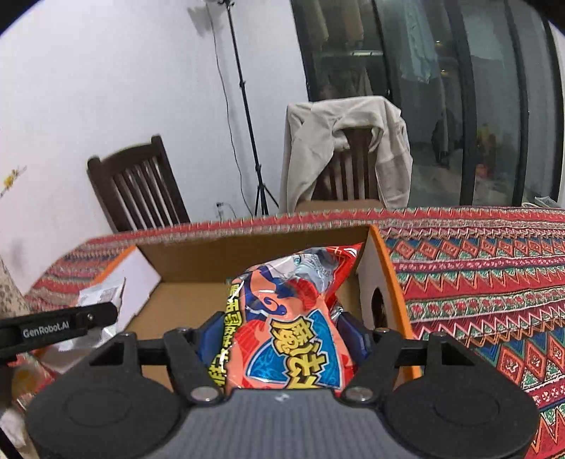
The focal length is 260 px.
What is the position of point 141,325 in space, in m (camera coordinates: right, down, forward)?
(-0.182, 0.089, 0.291)

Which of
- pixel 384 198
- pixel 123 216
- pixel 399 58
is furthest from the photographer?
pixel 399 58

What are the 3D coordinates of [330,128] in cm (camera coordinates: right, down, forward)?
(18.7, -51.5, 97.4)

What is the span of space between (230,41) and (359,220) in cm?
153.0

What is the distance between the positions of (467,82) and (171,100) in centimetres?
186.8

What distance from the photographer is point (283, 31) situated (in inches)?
48.12

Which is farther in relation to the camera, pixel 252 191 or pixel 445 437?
pixel 252 191

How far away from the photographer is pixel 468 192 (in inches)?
63.49

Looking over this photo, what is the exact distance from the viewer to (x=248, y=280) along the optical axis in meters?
0.141

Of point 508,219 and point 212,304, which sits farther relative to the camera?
point 508,219

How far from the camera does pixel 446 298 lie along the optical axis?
250mm

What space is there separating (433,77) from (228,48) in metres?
1.625

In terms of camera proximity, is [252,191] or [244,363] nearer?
[244,363]

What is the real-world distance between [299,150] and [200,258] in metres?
0.833

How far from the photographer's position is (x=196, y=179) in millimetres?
1245

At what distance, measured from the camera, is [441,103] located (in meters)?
1.630

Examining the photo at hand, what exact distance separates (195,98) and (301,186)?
0.792 meters

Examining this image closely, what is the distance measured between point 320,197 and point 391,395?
1.140m

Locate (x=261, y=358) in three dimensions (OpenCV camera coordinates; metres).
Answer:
(-0.009, 0.043, 0.103)

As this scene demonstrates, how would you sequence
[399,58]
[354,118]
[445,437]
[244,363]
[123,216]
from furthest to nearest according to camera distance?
[399,58] > [354,118] > [123,216] > [244,363] > [445,437]

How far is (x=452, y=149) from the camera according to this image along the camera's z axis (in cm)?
166.6

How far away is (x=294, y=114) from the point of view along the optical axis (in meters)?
0.978

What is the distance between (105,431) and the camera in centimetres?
3.4
